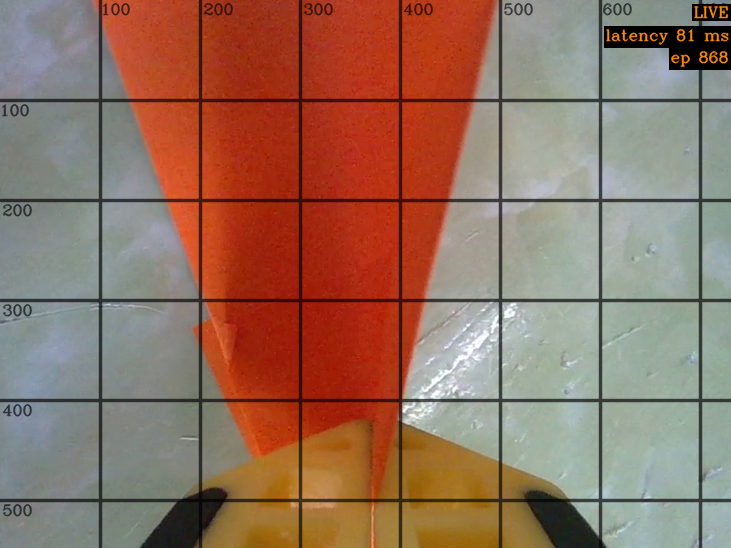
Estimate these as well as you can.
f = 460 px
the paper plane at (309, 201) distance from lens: 9 centimetres
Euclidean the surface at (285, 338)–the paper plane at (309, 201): 3 centimetres
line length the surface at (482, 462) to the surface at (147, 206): 7 centimetres
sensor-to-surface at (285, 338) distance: 9 centimetres
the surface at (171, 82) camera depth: 9 centimetres
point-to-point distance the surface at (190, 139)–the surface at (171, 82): 1 centimetre
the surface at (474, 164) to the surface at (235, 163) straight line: 5 centimetres
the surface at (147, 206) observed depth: 9 centimetres
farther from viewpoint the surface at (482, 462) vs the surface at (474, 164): the surface at (474, 164)
